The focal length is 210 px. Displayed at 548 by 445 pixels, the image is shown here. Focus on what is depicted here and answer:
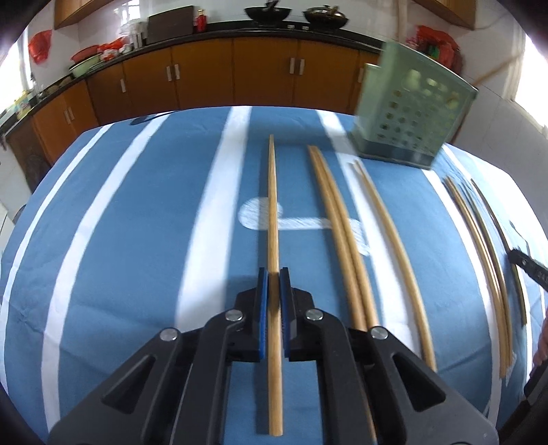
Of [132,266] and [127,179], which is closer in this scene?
[132,266]

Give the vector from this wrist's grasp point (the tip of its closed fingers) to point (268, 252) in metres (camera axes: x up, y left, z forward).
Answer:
(0.015, 0.004, 0.013)

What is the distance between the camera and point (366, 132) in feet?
0.677

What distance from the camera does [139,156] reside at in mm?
208

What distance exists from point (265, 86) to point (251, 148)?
1.178 meters

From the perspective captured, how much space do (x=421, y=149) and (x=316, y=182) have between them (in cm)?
16.0

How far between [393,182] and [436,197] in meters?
0.067

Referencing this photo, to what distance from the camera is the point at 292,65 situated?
3.256 feet

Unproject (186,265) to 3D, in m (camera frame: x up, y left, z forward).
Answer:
(-0.028, 0.059, 0.133)

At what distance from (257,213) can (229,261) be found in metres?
0.046

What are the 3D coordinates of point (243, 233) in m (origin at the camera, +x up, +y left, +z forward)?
(-0.008, 0.022, 0.152)

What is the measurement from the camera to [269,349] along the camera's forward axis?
101 mm

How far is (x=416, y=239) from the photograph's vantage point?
0.516 feet

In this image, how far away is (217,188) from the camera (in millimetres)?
179

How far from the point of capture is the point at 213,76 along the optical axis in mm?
1024

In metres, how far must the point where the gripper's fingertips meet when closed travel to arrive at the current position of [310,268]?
0.026

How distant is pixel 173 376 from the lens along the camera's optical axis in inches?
1.81

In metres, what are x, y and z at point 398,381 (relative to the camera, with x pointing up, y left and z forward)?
(-0.045, -0.036, 0.039)

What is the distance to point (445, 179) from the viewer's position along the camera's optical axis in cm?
22.2

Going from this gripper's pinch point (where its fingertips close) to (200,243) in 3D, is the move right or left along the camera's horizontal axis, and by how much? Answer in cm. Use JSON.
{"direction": "left", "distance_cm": 5.2}

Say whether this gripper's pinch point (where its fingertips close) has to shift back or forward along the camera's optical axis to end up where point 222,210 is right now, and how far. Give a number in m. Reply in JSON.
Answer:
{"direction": "forward", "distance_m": 0.033}

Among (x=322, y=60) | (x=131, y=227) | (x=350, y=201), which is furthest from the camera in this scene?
(x=322, y=60)

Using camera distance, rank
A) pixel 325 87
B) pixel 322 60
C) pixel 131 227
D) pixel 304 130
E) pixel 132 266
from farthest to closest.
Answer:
pixel 325 87, pixel 322 60, pixel 304 130, pixel 131 227, pixel 132 266

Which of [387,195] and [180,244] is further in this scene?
[387,195]

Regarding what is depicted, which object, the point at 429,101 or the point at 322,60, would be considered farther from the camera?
the point at 322,60

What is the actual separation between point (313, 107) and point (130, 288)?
4.699 feet

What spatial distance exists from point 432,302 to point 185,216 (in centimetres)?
20.9
